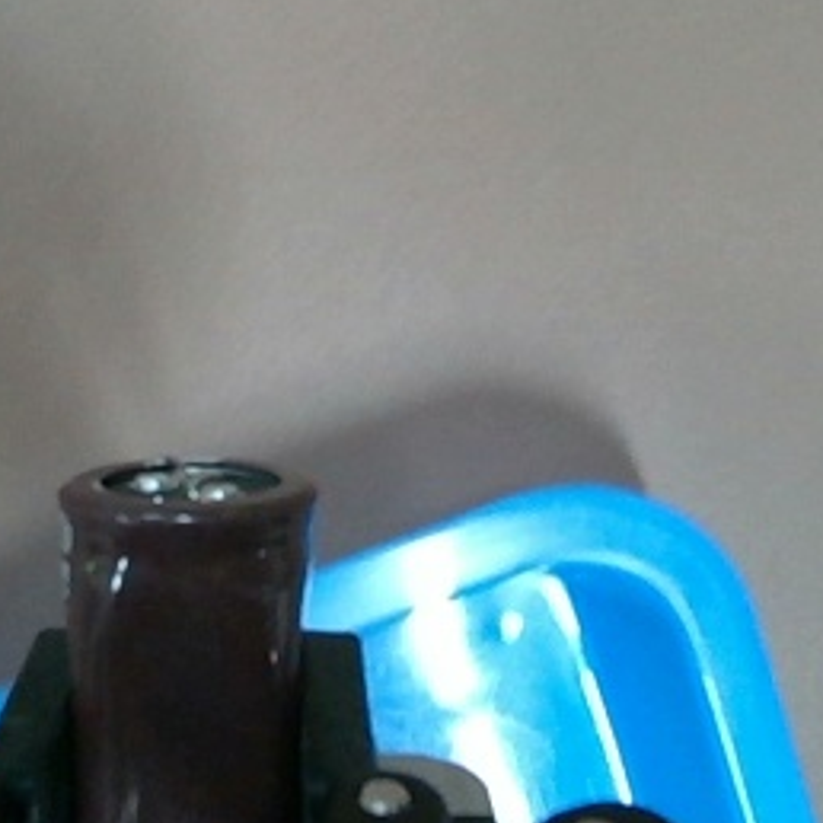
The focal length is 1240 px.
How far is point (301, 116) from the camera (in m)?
0.224
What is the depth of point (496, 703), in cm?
24.6
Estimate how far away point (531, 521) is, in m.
0.208
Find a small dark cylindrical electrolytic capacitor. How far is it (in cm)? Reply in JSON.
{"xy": [186, 553], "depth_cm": 13.2}
